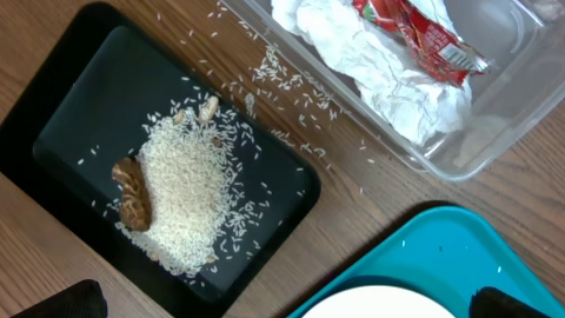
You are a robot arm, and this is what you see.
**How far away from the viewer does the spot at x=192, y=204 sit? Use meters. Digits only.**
0.375

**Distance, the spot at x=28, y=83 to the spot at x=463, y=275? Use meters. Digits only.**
0.467

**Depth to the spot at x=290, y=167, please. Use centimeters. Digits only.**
36.5

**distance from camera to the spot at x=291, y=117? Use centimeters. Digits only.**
36.5

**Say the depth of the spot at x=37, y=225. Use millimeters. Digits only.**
397

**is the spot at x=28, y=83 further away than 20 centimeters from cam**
yes

